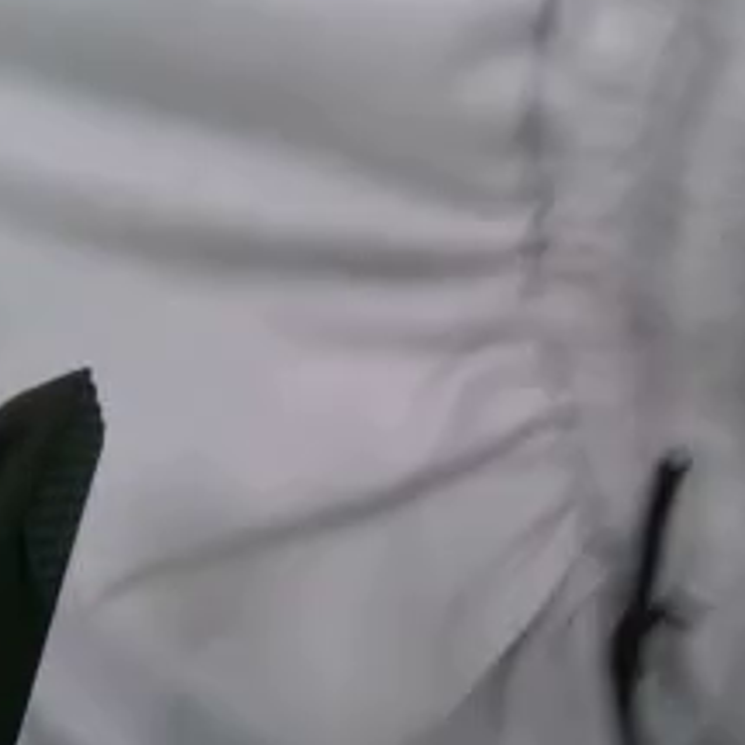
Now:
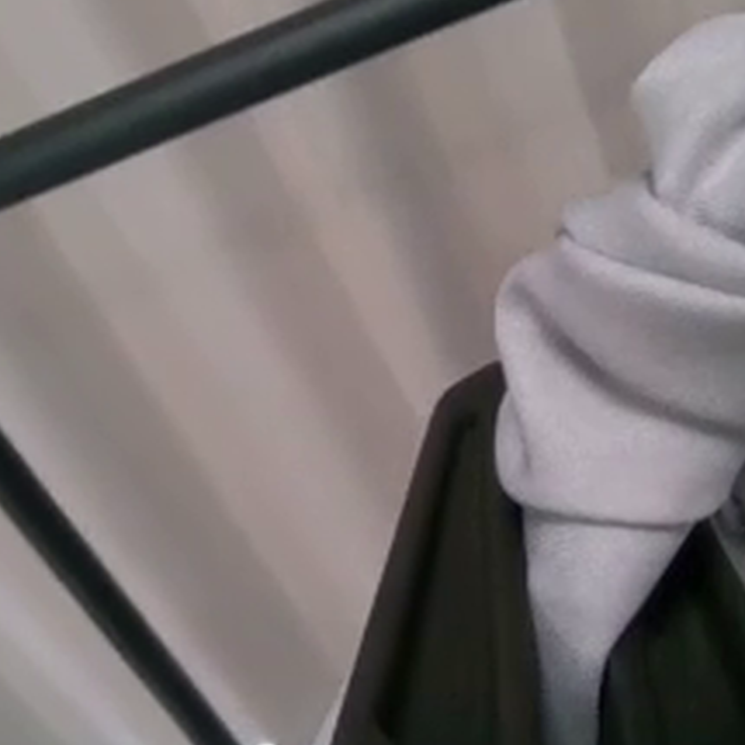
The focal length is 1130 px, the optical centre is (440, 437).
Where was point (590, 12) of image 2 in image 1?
out of view
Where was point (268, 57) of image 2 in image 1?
out of view
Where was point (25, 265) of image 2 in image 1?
out of view
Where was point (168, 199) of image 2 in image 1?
out of view
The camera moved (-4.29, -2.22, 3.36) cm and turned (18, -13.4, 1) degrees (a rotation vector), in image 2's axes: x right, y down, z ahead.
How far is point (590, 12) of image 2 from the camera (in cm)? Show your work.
Same point in image 1: out of view, so can't triangulate
Estimated depth ≈ 102.4 cm
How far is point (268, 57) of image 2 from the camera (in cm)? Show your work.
Same point in image 1: out of view, so can't triangulate
Estimated depth ≈ 37.9 cm
